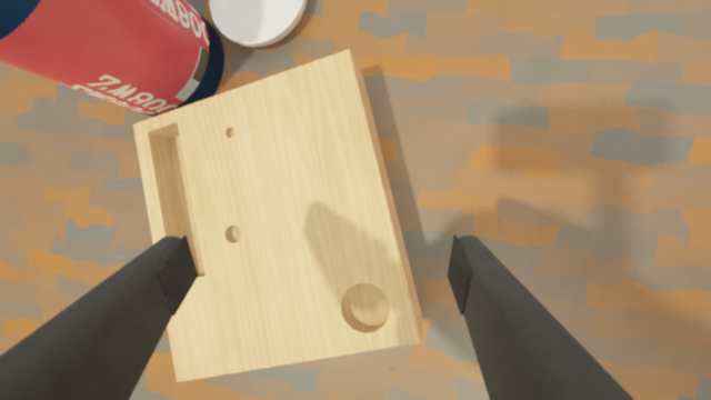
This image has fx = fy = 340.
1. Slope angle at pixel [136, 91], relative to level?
roughly 90°
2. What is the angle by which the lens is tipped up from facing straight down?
roughly 13°
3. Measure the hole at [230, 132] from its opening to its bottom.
roughly 0.003 m
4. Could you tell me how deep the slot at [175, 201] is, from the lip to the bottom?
roughly 0.015 m
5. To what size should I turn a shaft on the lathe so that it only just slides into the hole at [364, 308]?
roughly 0.021 m
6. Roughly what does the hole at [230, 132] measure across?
roughly 0.005 m
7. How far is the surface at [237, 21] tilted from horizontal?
roughly 0°
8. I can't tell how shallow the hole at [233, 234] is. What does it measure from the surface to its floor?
roughly 0.005 m
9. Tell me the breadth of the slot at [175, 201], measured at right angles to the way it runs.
roughly 0.018 m
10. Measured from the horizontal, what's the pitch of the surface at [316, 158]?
roughly 0°
